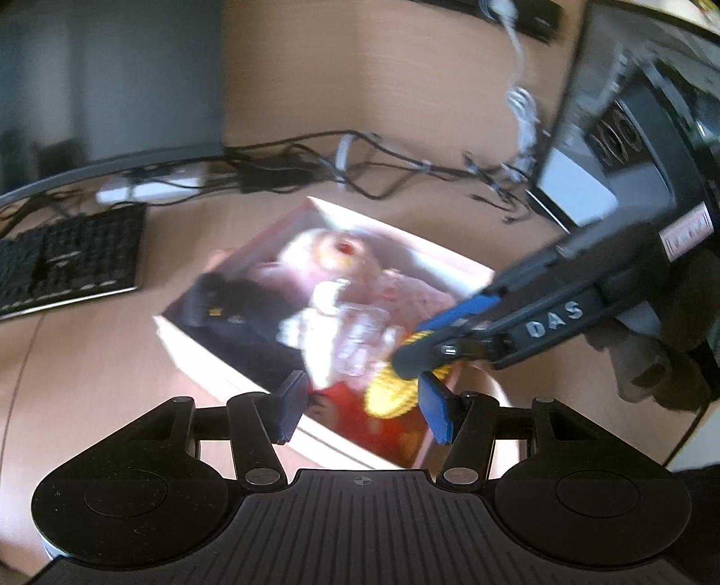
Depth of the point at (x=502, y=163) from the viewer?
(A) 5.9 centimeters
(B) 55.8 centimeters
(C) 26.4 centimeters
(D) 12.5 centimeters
B
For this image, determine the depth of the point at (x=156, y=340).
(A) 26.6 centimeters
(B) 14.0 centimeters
A
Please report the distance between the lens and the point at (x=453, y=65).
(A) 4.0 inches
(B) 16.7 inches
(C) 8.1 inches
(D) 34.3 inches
B
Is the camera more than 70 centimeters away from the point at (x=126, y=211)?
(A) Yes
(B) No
B
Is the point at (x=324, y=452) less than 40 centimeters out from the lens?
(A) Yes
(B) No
A
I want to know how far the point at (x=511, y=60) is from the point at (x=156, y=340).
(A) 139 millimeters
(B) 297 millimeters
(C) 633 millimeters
C
